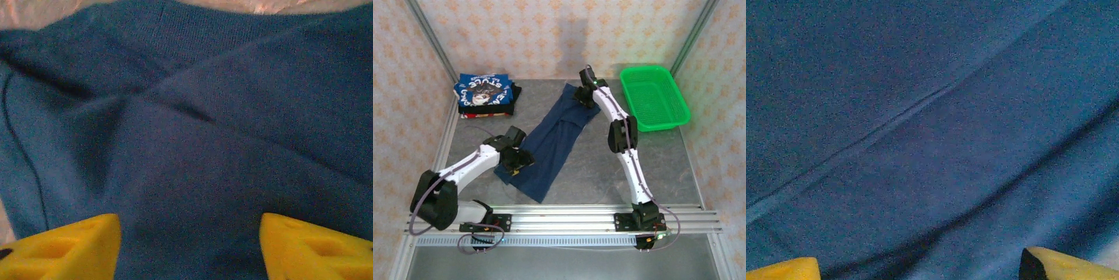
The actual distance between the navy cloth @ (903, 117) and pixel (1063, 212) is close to 11.3 cm.
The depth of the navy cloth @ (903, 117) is 12.9 cm.
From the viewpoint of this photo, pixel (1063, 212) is 18.0 cm away.
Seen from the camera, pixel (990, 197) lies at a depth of 15.9 cm.
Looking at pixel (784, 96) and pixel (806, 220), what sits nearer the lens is pixel (784, 96).
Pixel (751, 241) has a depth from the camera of 12.7 cm.
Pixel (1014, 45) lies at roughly 13.2 cm from the camera.
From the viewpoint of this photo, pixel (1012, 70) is 13.7 cm away.
